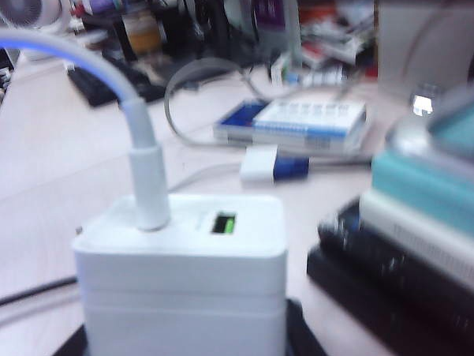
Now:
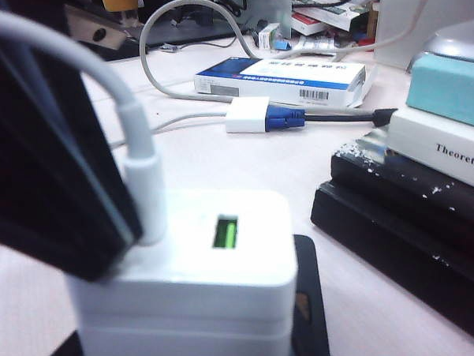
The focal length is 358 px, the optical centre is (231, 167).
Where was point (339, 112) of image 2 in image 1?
[339, 158]
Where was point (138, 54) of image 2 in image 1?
[164, 96]
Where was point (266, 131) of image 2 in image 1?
[275, 180]
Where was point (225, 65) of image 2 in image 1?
[240, 113]
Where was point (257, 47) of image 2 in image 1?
[270, 82]
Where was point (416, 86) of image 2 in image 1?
[377, 174]
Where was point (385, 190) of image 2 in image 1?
[357, 258]
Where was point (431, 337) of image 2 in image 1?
out of view
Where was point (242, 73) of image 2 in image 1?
[255, 118]
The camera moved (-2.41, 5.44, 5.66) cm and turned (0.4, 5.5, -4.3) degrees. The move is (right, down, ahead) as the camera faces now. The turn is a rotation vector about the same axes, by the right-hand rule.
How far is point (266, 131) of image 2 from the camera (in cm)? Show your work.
In image 1: (275, 180)
Lens distortion: small
Without the rotation = (275, 180) rotated by (-0.4, -5.5, 4.3) degrees = (239, 184)
Disparity in y = 184 - 131 = 53 px
Pixels from centre = 184 - 167 = 17 px
Depth = (focal length × move down - pixels from centre × move ahead) / disparity = (358 × 5.44 - 17 × 5.66) / 53 = (1947.52 - 96.22) / 53 = 1851.3 / 53 = 34.9 cm
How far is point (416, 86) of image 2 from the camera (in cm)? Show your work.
In image 1: (377, 174)
Lens distortion: small
Without the rotation = (377, 174) rotated by (-0.4, -5.5, 4.3) degrees = (337, 186)
Disparity in y = 186 - 86 = 100 px
Pixels from centre = 186 - 167 = 19 px
Depth = (focal length × move down - pixels from centre × move ahead) / disparity = (358 × 5.44 - 19 × 5.66) / 100 = (1947.52 - 107.54) / 100 = 1839.98 / 100 = 18.4 cm
